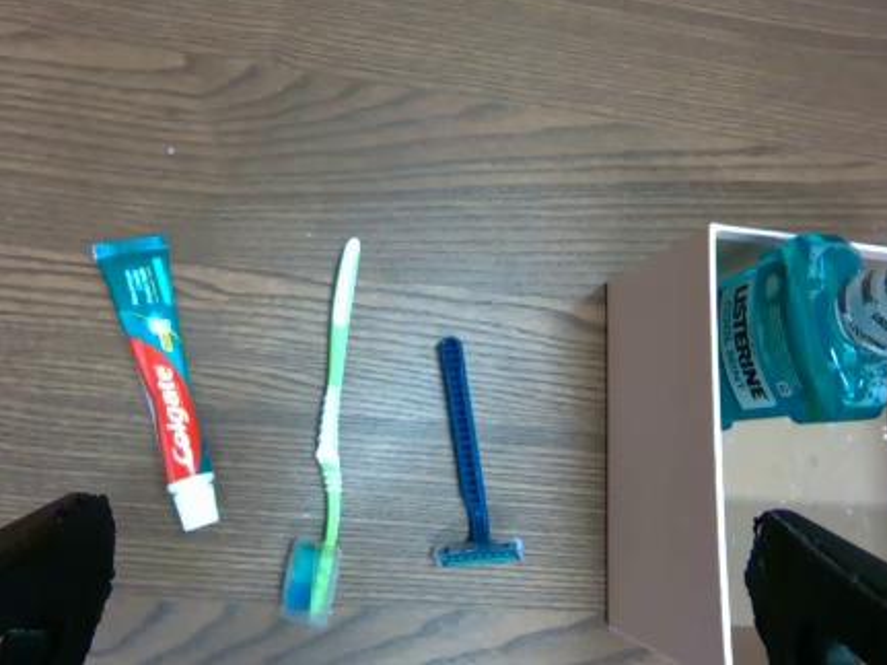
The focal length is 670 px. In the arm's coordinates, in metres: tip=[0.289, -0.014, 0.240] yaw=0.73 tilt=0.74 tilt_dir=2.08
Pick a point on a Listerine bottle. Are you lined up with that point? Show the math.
Listerine bottle: at (822, 316)
Spot straight below the gripper: (326, 491)
Error right in the image ≈ 0.173 m
Error up in the image ≈ 0.066 m
Image right, in the arm's axes = (cos(yaw), sin(yaw)) = (cos(0.73), sin(0.73)) = (0.745, 0.667)
Image up, in the arm's axes = (-sin(yaw), cos(yaw)) = (-0.667, 0.745)
Move = error right × image right + error up × image up = 0.173 × (0.745, 0.667) + 0.066 × (-0.667, 0.745) = (0.085, 0.165) m
Target = tip + move = (0.289, -0.014) + (0.085, 0.165) = (0.374, 0.151) m
Distance to move = √(0.085² + 0.165²) = 0.186 m
Lined up (within 0.02 m)? 0.186 ≥ 0.02, so no
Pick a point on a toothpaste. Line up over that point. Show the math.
Toothpaste: at (130, 260)
Spot straight below the gripper: (326, 491)
Error right in the image ≈ -0.101 m
Error up in the image ≈ 0.108 m
Image right, in the arm's axes = (cos(yaw), sin(yaw)) = (cos(0.73), sin(0.73)) = (0.745, 0.667)
Image up, in the arm's axes = (-sin(yaw), cos(yaw)) = (-0.667, 0.745)
Move = error right × image right + error up × image up = -0.101 × (0.745, 0.667) + 0.108 × (-0.667, 0.745) = (-0.147, 0.013) m
Target = tip + move = (0.289, -0.014) + (-0.147, 0.013) = (0.142, -0.001) m
Distance to move = √((-0.147)² + 0.013²) = 0.148 m
Lined up before moving (within 0.02 m)? 0.148 ≥ 0.02, so no
